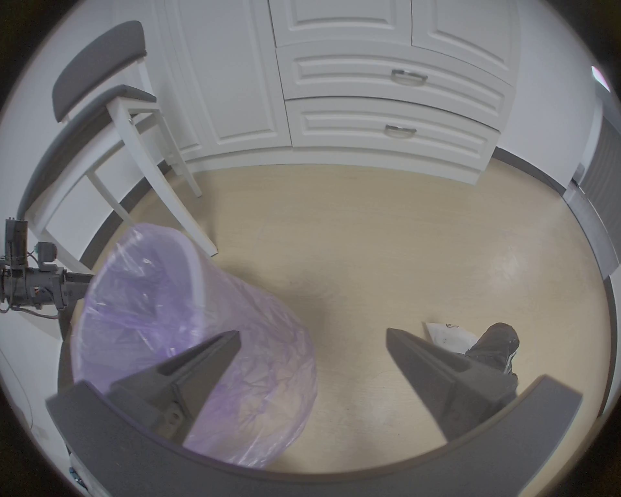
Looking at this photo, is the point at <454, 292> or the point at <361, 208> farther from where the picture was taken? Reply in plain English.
Probably the point at <361, 208>.
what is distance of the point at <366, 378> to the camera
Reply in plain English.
Around 24 cm.
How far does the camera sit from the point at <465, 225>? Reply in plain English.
It's about 41 cm away.
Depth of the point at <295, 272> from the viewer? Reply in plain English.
I'd estimate 38 cm.
